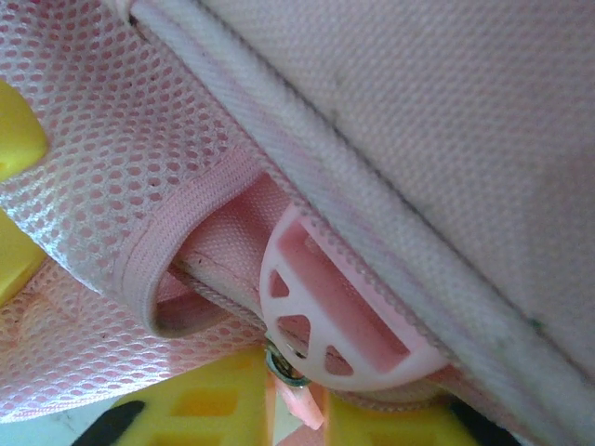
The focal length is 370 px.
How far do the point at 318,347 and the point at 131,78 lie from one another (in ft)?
0.222

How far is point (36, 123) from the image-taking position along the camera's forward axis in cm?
7.0

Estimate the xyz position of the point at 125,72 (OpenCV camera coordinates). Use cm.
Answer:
(-3.7, -3.3, 7.8)

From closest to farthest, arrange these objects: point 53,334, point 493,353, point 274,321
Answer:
point 493,353, point 274,321, point 53,334

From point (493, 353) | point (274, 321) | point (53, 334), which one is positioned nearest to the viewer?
point (493, 353)

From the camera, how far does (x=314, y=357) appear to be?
6.6cm

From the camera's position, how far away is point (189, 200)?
0.073 metres

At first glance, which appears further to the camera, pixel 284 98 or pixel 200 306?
pixel 200 306

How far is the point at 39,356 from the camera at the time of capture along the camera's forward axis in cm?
9.1

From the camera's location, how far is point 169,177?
74mm

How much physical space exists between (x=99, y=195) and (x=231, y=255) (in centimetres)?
2.9

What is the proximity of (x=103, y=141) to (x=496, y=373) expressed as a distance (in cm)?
8.1

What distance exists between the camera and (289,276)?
6.6cm

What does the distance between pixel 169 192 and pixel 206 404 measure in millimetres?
41

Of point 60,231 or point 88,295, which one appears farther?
point 88,295

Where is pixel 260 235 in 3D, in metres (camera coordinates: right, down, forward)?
(-0.008, 0.002, 0.079)

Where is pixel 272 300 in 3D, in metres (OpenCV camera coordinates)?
(-0.005, 0.014, 0.070)

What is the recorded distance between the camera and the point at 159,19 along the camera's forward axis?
2.42 inches

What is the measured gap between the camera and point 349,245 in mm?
56

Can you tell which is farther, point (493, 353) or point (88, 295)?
point (88, 295)

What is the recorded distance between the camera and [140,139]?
0.076m

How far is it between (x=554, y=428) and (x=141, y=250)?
7.4cm
